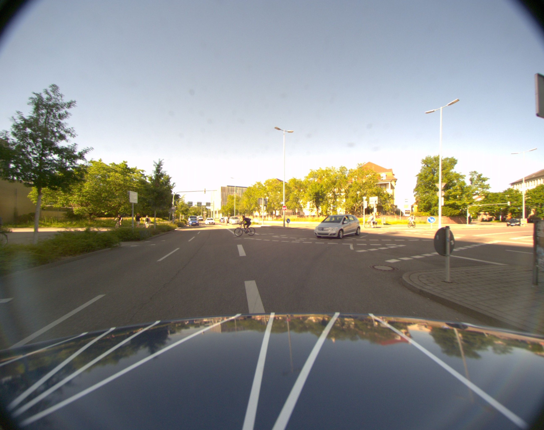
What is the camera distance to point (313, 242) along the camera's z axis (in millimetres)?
11786

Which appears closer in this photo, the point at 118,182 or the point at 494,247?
the point at 494,247

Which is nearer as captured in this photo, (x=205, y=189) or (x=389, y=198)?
(x=205, y=189)

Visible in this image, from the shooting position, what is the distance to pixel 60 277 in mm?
5658

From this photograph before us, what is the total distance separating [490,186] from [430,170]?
14.8 m

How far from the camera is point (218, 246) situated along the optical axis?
1108cm

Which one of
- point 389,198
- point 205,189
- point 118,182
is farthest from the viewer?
point 389,198

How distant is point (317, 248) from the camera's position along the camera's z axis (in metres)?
9.60

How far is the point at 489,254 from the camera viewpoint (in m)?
7.73

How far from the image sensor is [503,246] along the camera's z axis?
929 cm

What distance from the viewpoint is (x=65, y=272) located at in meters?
6.08

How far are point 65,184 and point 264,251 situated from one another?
307 inches

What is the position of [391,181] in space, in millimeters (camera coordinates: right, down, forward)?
(41017, -12482, 66136)

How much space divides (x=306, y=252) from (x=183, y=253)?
5736 millimetres

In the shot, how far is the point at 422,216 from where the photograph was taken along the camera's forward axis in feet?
182

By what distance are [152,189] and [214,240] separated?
28.6 ft

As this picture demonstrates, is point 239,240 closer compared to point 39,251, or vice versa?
point 39,251

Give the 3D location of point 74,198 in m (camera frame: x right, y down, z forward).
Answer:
(-20.46, -1.88, 19.72)

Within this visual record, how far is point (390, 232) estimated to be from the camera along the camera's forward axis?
55.2 feet

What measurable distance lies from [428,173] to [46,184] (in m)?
80.4

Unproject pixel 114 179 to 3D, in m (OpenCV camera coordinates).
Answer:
(-18.89, -4.49, 22.71)

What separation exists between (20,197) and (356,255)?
39.8m

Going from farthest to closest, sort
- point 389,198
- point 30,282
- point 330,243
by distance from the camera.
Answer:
point 389,198 → point 330,243 → point 30,282
